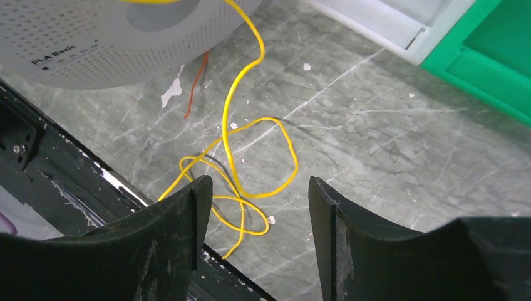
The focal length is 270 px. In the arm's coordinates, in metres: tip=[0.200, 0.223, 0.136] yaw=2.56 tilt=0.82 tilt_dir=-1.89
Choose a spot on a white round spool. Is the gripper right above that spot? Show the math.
White round spool: pixel (80, 44)
Where the gripper would land: (299, 157)
Offset right in the picture ~ -0.104 m
Offset up in the picture ~ 0.078 m
Picture right, in the arm's axes = (cos(yaw), sin(yaw)) = (cos(2.56), sin(2.56)) = (-0.836, 0.549)
Picture up, in the arm's axes = (-sin(yaw), cos(yaw)) = (-0.549, -0.836)
Move = offset right * picture right + offset up * picture up = -0.104 * (-0.836, 0.549) + 0.078 * (-0.549, -0.836) = (0.044, -0.122) m
Goal = tip + move = (0.200, 0.223) + (0.044, -0.122) = (0.244, 0.101) m
Length of the move = sqrt(0.044**2 + (-0.122)**2) = 0.130 m
Lined up (within 0.02 m)? 0.130 >= 0.02, so no
